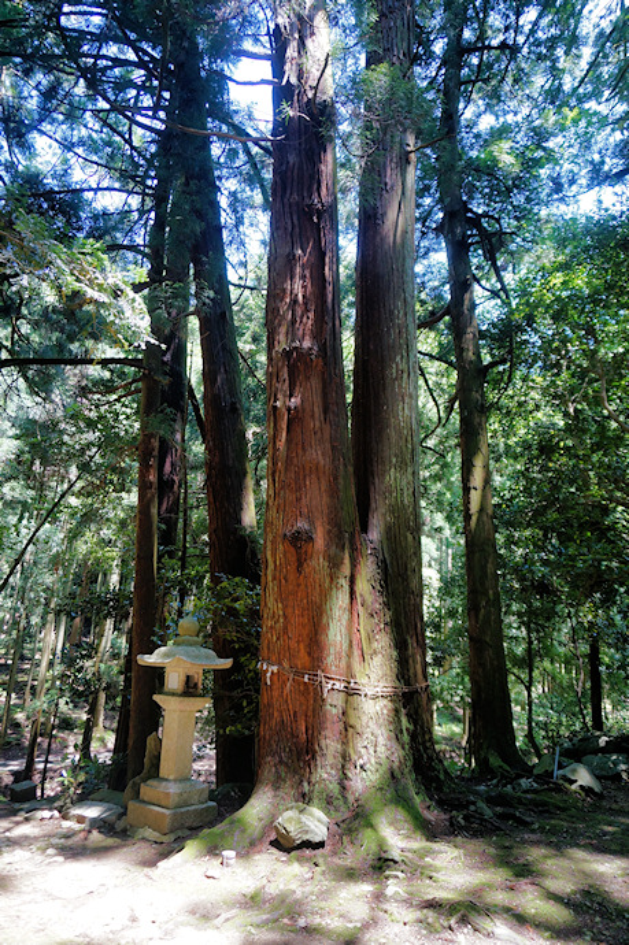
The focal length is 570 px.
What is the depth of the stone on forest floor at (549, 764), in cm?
502.7
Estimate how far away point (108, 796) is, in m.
4.86
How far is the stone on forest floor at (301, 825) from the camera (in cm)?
284.8
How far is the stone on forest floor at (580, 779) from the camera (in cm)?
437.5
